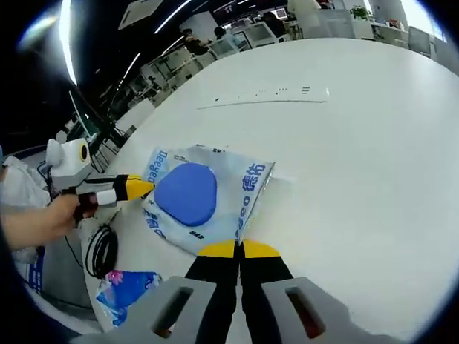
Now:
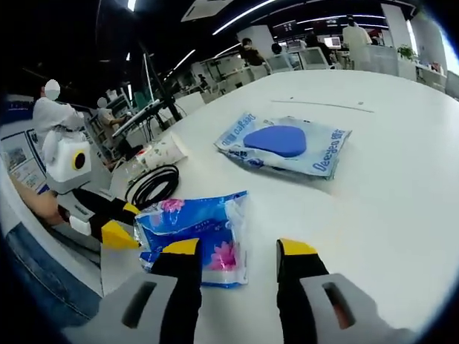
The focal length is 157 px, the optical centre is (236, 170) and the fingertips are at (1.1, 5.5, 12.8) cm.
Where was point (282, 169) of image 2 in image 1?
[186, 249]
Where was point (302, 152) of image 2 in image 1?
[210, 216]
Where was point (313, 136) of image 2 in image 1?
[224, 180]
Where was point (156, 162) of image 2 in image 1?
[97, 224]
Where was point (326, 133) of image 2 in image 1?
[240, 173]
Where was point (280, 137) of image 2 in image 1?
[186, 190]
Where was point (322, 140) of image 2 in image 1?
[234, 190]
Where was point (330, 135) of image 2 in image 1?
[242, 181]
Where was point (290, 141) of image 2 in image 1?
[195, 196]
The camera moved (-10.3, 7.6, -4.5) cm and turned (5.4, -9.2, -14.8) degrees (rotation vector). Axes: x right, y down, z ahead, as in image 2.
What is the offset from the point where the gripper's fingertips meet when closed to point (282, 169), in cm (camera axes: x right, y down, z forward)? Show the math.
Match in image 1: (186, 249)
Lens distortion: too large to triangulate
Depth by eye ≈ 17.6 cm
Right of the camera = (x − centre x) × depth ÷ focal length = (282 − 236) × 17.6 ÷ 157 = 5.2 cm
Down from the camera = (y − centre y) × depth ÷ focal length = (169 − 170) × 17.6 ÷ 157 = -0.1 cm
Offset = (right, down, depth) − fingertips = (5.2, -0.1, 17.6) − (1.1, 5.5, 12.8) = (4.1, -5.6, 4.8) cm
Between the fingers? no
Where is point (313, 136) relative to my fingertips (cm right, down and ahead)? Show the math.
Match in image 1: (224, 180)
Lens distortion: too large to triangulate
Depth by eye ≈ 19.9 cm
Right of the camera ≈ 10.9 cm
Down from the camera ≈ -4.9 cm
Offset = (right, down, depth) − fingertips = (10.9, -4.9, 19.9) − (1.1, 5.5, 12.8) = (9.8, -10.4, 7.1) cm
Between the fingers? no
